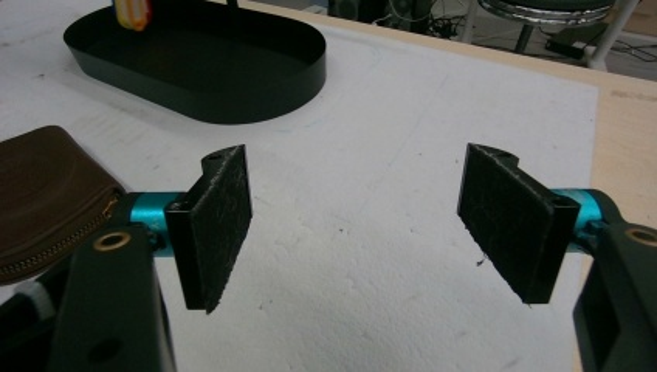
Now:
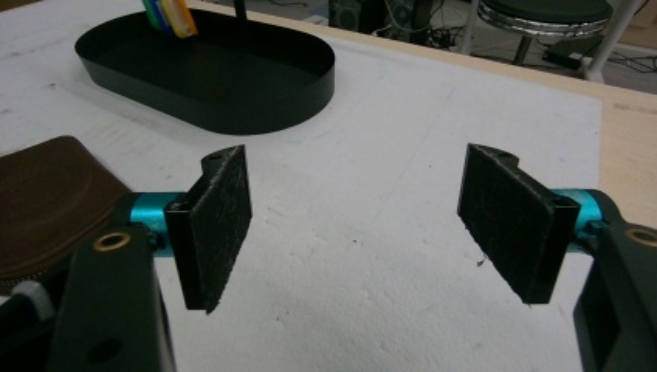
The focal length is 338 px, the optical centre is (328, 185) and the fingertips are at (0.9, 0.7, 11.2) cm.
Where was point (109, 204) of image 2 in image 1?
[93, 193]
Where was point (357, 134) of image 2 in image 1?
[347, 122]
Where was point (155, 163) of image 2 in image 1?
[143, 153]
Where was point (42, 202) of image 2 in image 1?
[26, 191]
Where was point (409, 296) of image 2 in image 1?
[394, 285]
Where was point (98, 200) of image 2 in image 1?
[83, 189]
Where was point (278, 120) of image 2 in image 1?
[267, 109]
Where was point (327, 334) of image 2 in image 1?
[310, 322]
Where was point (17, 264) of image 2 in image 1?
[0, 253]
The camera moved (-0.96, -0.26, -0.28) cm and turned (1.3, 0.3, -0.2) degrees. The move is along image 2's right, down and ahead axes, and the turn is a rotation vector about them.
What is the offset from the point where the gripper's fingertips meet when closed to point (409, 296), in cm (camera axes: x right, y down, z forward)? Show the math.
Match in image 1: (394, 285)
Lens distortion: small
Without the rotation = (394, 285) rotated by (-1.3, -0.3, 0.2) degrees = (392, 294)
Disparity in x = 392 - 409 = -17 px
Pixels from centre = 392 - 328 = 64 px
Depth = (focal length * move right - pixels from centre * move ahead) / disparity = (338 * (-0.96) - 64 * (-0.28)) / (-17) = (-324.48 - (-17.92)) / (-17) = -306.56 / (-17) = 18.0 cm
Right of the camera = (x - centre x) * depth / focal length = (409 - 328) * 18.0 / 338 = 4.3 cm
Down from the camera = (y - centre y) * depth / focal length = (296 - 185) * 18.0 / 338 = 5.9 cm
From the fingertips = (right, down, depth) - fingertips = (4.3, 5.9, 18.0) - (0.9, 0.7, 11.2) = (3.4, 5.2, 6.8) cm
Is that point where the fingertips would close? no
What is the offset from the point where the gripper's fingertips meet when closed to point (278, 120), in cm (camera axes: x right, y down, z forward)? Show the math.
Match in image 1: (267, 109)
Lens distortion: small
Without the rotation = (267, 109) rotated by (-1.3, -0.3, 0.2) degrees = (266, 117)
Disparity in x = 266 - 278 = -12 px
Pixels from centre = 266 - 328 = -62 px
Depth = (focal length * move right - pixels from centre * move ahead) / disparity = (338 * (-0.96) - (-62) * (-0.28)) / (-12) = (-324.48 - 17.36) / (-12) = -341.84 / (-12) = 28.5 cm
Right of the camera = (x - centre x) * depth / focal length = (278 - 328) * 28.5 / 338 = -4.2 cm
Down from the camera = (y - centre y) * depth / focal length = (120 - 185) * 28.5 / 338 = -5.5 cm
From the fingertips = (right, down, depth) - fingertips = (-4.2, -5.5, 28.5) - (0.9, 0.7, 11.2) = (-5.1, -6.2, 17.3) cm
Is that point where the fingertips would close? no
